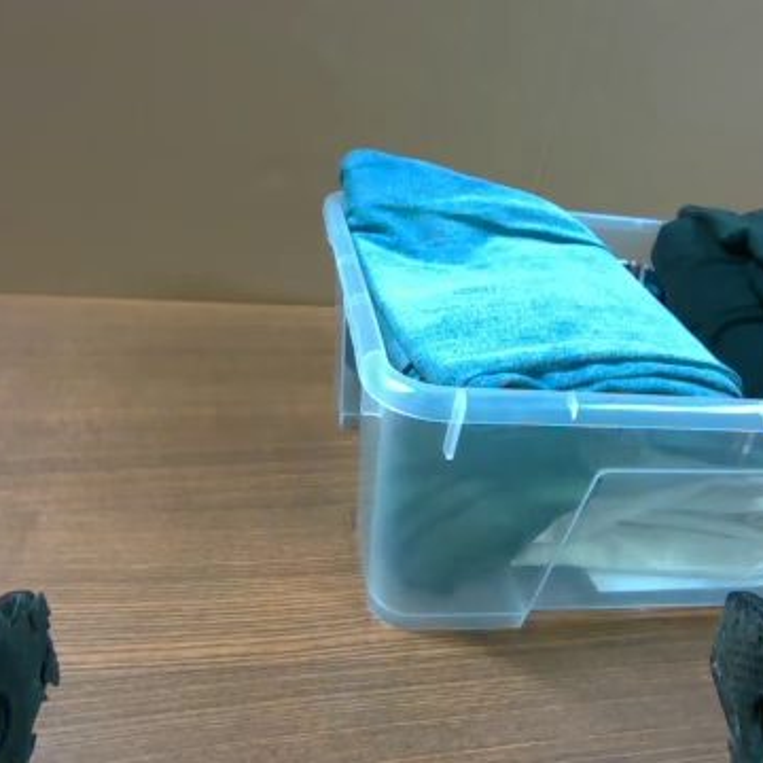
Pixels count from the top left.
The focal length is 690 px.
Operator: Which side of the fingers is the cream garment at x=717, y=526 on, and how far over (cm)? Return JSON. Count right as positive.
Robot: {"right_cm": 15.1}
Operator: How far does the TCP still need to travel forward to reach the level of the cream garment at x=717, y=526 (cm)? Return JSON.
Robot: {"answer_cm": 18.2}
